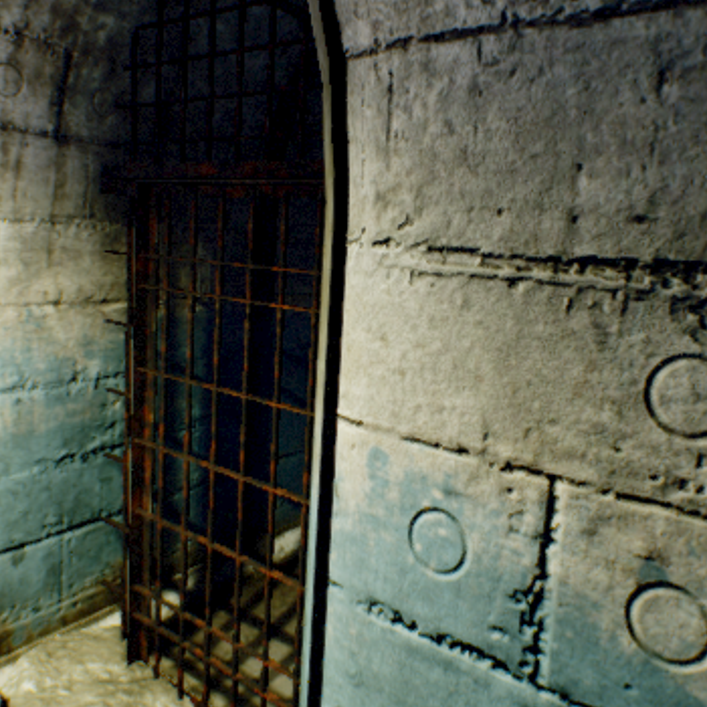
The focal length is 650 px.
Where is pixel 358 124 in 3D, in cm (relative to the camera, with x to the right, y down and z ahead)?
(1, -41, 114)

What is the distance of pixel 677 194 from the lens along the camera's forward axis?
84cm

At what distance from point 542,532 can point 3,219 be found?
7.55 feet

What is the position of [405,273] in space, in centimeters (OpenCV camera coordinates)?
(9, -14, 111)

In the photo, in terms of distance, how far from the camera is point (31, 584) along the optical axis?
280 centimetres

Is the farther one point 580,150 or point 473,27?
point 473,27

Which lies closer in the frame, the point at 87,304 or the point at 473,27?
the point at 473,27

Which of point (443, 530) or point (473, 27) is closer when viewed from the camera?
point (473, 27)

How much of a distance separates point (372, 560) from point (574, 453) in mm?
454

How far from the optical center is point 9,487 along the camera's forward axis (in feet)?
8.72

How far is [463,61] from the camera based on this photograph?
38.9 inches

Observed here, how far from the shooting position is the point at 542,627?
1.03 meters

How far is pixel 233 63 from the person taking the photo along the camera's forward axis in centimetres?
297

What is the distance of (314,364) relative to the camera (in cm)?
210

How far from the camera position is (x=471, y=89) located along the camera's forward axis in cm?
99

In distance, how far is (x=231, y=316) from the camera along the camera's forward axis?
3451mm

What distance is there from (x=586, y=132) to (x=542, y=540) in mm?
619

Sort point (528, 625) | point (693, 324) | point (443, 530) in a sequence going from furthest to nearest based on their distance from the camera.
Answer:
point (443, 530) > point (528, 625) > point (693, 324)

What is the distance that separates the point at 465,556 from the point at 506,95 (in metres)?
0.75

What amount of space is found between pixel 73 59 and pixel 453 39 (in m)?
2.03

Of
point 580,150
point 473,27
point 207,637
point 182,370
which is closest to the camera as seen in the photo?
point 580,150

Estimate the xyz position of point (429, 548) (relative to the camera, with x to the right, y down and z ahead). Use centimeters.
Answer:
(13, 34, 114)

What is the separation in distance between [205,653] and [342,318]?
190cm
